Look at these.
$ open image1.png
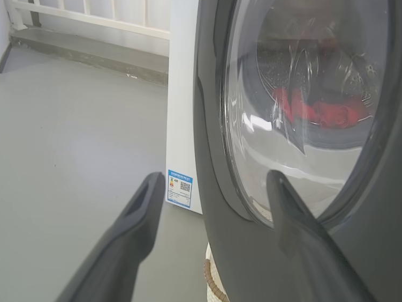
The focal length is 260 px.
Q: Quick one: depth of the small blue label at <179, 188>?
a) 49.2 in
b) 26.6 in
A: b
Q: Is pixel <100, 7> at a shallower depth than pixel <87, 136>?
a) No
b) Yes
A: a
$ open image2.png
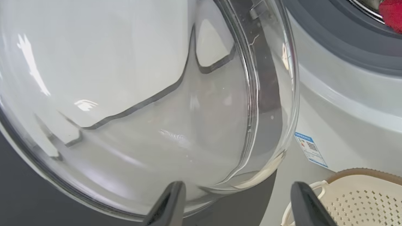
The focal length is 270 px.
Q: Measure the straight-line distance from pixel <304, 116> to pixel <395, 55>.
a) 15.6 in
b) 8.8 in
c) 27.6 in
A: b
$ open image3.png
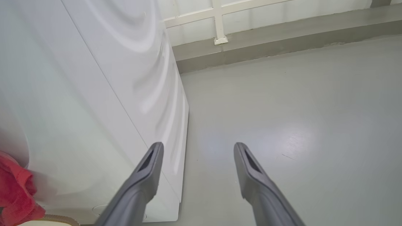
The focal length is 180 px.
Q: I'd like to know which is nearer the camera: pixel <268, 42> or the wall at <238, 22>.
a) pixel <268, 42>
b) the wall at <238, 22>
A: a
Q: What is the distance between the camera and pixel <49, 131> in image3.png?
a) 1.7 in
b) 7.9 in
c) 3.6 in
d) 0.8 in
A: b
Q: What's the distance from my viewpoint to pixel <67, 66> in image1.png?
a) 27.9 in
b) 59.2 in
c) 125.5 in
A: b
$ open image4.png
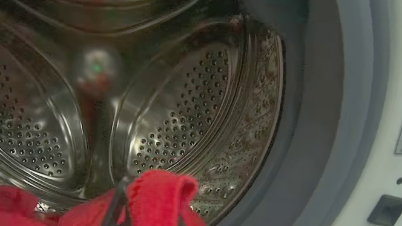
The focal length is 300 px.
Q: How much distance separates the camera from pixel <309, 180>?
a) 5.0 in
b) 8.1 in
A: b
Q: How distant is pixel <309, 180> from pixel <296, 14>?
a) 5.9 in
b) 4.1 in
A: b
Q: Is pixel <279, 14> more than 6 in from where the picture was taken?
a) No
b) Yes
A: b
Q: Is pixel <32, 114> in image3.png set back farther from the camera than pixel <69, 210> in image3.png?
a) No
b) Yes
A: a
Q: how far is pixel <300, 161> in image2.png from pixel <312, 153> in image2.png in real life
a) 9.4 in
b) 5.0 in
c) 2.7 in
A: b
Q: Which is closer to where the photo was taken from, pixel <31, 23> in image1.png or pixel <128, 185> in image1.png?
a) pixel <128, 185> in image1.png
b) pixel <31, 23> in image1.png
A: a
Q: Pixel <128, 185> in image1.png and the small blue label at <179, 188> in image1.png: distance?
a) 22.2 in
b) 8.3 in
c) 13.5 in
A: b
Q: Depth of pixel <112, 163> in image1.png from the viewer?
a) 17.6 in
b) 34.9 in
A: b
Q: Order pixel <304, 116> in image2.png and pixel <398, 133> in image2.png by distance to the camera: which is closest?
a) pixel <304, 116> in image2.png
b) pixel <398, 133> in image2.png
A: b
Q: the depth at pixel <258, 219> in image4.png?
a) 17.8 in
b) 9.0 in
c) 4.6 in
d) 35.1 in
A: b
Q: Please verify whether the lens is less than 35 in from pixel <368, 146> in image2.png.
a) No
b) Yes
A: b
